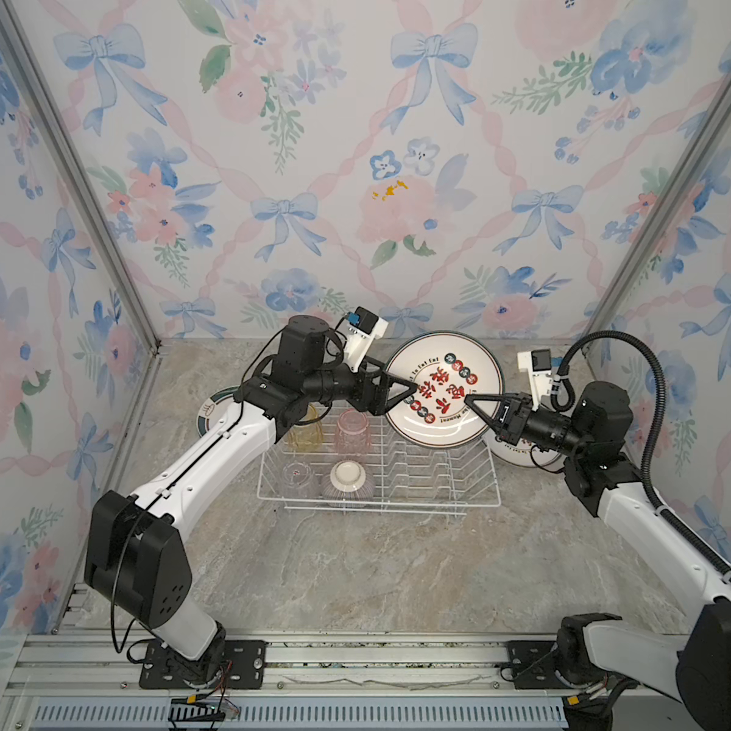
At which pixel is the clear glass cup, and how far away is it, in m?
(296, 473), 0.861 m
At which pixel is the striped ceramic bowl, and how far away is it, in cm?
(348, 476), 89.3 cm
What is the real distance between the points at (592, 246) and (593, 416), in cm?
61.3
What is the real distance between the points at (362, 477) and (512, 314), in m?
0.63
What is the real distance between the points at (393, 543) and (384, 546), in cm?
2.1
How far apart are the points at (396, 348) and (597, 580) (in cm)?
58.5
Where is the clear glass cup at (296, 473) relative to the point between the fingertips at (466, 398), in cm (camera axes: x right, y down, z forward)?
-29.3, 14.4, 10.8
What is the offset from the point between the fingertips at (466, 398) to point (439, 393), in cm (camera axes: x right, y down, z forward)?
-4.5, -0.8, -0.3
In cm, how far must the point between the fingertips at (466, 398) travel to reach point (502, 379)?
6.7
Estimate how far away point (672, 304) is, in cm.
95.7
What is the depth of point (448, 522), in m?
0.92
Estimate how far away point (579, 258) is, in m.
1.07
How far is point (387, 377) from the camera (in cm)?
66.1
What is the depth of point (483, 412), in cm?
73.9
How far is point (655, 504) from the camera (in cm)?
53.9
